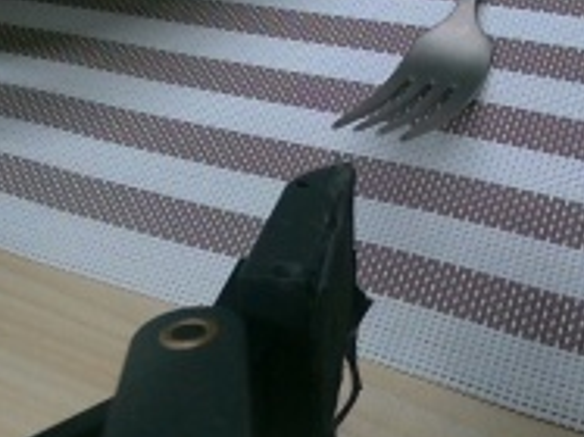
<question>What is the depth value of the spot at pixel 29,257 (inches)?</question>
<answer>7.4 inches</answer>
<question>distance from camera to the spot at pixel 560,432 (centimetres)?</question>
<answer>12.5 centimetres</answer>
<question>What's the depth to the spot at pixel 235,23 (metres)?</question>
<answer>0.210 metres</answer>
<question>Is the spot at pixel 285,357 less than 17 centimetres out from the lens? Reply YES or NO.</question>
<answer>YES</answer>
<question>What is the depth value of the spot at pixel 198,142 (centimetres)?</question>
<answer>19.1 centimetres</answer>
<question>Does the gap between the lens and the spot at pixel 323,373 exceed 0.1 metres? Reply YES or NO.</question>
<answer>NO</answer>
